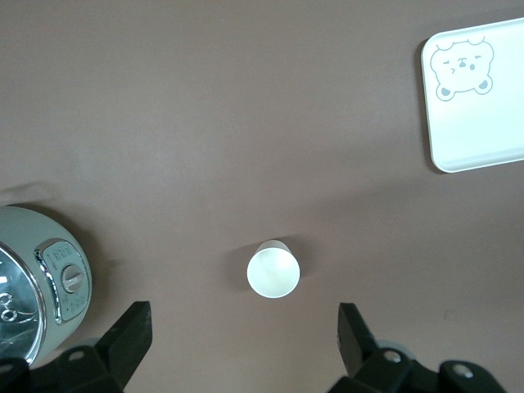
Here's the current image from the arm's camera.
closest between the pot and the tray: The pot
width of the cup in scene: 7.6 centimeters
